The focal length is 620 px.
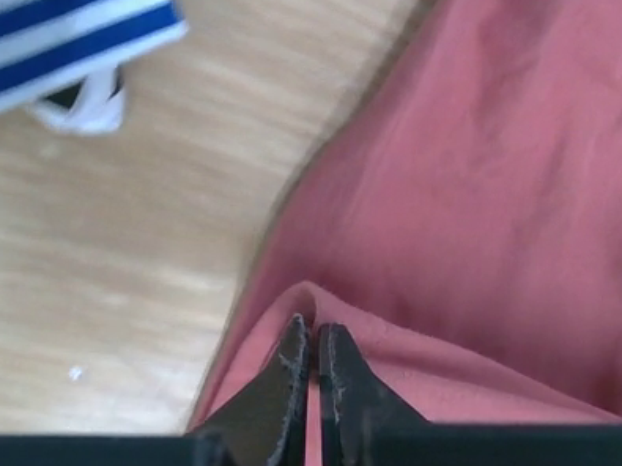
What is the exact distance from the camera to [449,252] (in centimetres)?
23.5

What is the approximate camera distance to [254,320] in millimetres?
216

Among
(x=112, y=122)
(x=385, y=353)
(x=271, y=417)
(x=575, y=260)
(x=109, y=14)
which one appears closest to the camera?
(x=271, y=417)

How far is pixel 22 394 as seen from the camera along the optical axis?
19.9cm

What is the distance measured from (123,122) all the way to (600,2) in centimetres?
17.6

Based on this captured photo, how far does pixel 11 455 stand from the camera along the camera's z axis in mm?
33

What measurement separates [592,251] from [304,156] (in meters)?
0.13

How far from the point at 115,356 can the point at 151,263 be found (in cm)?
3.3

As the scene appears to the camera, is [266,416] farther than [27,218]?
No

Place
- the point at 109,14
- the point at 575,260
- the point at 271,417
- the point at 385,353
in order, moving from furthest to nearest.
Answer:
1. the point at 575,260
2. the point at 385,353
3. the point at 109,14
4. the point at 271,417

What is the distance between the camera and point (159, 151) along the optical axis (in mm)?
199

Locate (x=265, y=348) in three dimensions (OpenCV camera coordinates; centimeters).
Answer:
(-1.6, 4.0, 21.3)

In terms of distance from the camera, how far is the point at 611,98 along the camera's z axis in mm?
240

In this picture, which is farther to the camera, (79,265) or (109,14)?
(79,265)

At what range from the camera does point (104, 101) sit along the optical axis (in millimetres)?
177

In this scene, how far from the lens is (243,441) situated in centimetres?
7.7

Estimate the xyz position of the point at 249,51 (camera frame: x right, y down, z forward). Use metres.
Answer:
(-0.020, -0.058, 0.202)

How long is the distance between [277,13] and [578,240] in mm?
148

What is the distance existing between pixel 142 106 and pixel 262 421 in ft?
0.45

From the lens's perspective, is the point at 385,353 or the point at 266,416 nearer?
the point at 266,416

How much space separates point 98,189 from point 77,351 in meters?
0.05

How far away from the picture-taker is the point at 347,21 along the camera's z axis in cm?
21.0

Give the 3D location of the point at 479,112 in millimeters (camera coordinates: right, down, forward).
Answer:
(62, -44, 227)
